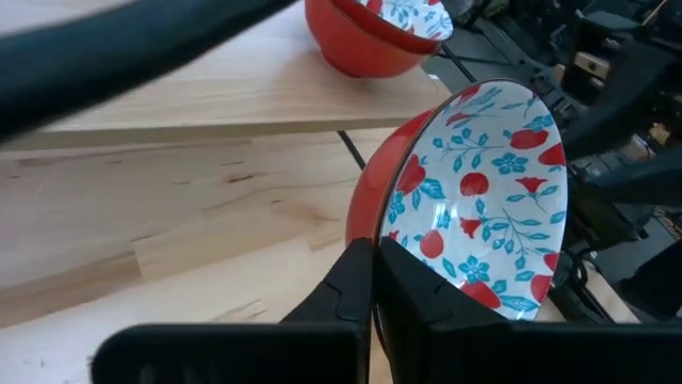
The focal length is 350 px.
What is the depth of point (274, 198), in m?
0.369
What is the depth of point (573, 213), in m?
0.460
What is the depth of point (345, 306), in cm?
6.4
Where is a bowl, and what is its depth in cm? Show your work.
Pixel: (358, 53)
Edge pixels: (307, 20), (402, 72)
Span in the image = sqrt((402 - 307)**2 + (72 - 20)**2) = 108 px
Real span ~ 8.1 cm
Depth = focal length * real span / span in the image = 350 * 8.1 / 108 = 26.2 cm
